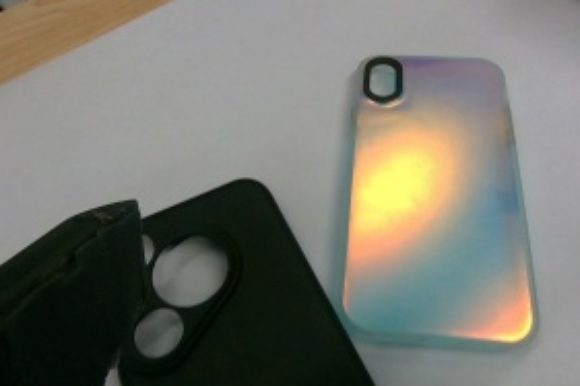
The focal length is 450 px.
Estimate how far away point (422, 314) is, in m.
0.171
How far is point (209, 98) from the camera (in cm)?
22.8
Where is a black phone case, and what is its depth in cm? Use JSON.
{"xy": [259, 347], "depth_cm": 15.6}
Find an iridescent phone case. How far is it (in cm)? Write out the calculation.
Pixel: (440, 234)
Edge pixels: (351, 196), (520, 202)
Size in pixels = √((520 - 351)² + (202 - 196)²) = 169 px
Actual size ≈ 7.4 cm
Depth = focal length × actual size / size in pixels = 450 × 7.4 / 169 = 19.7 cm
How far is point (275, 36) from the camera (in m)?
0.253
